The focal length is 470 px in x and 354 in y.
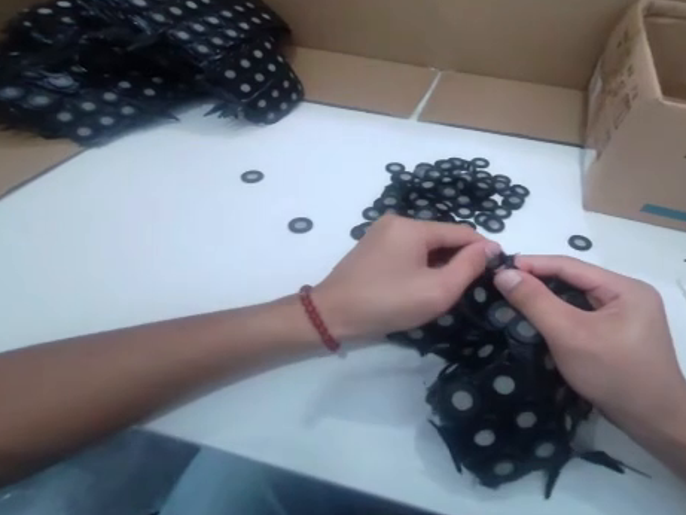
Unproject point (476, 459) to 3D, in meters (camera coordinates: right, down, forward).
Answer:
(0.067, 0.124, 0.261)

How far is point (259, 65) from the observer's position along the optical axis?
448 millimetres

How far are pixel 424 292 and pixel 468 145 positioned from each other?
0.294 metres

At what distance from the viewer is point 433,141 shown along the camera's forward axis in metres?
0.471

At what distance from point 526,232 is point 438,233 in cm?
16.0

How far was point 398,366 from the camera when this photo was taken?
1.035ft

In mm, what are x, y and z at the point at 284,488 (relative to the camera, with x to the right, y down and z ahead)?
(-40, 237, 472)

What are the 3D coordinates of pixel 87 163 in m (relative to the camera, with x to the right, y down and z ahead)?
(-0.229, -0.116, 0.447)

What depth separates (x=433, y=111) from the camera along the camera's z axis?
509 millimetres

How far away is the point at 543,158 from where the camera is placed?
1.473ft

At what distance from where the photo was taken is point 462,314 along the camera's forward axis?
0.891 feet

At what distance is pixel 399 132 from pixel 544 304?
0.318 meters

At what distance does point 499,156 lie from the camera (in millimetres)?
453

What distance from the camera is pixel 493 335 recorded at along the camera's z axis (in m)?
0.274

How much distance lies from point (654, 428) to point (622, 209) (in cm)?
24.1

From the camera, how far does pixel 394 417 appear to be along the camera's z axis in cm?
29.8
